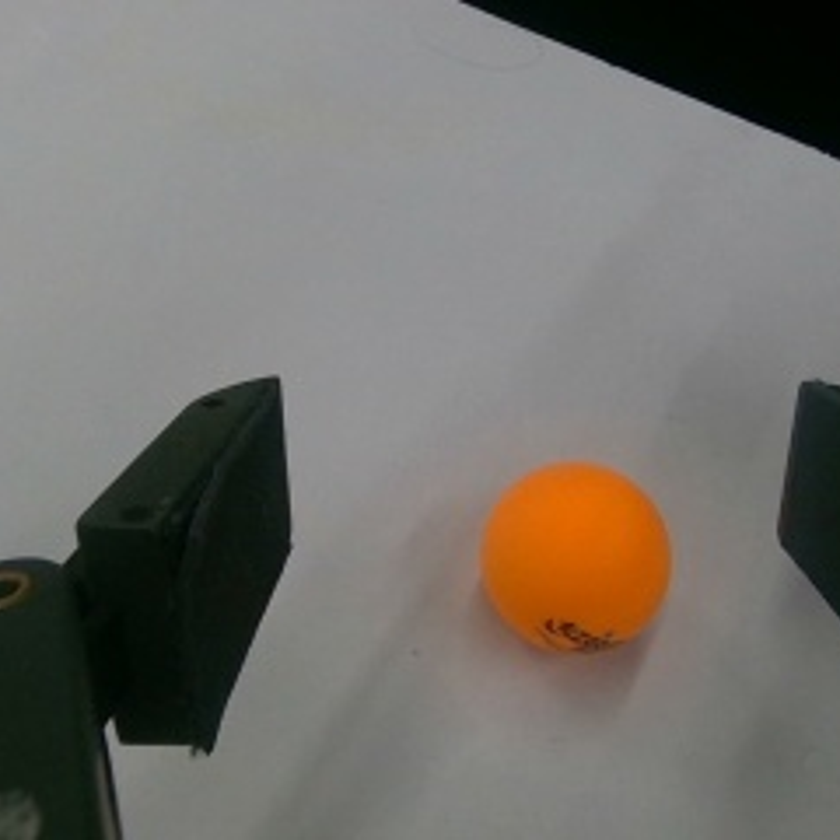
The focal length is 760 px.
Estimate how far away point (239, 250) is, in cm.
23.0
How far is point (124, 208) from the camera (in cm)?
23.2
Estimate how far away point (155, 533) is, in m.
0.07
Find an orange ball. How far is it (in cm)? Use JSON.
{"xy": [575, 558], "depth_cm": 14.6}
